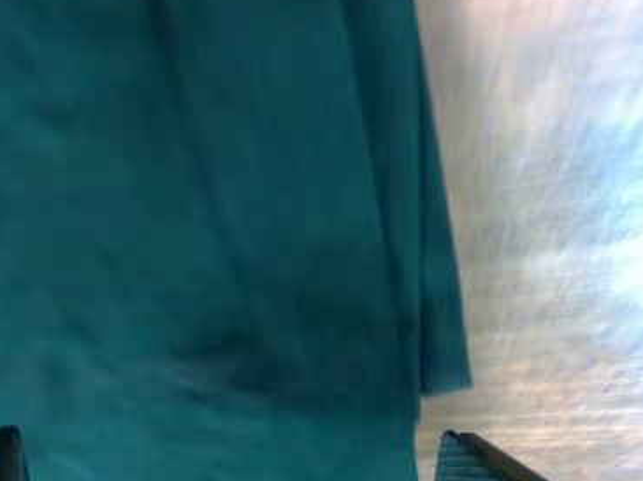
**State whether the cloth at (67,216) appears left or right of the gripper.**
left

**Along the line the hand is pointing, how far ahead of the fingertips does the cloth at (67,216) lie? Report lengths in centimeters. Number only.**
4.4

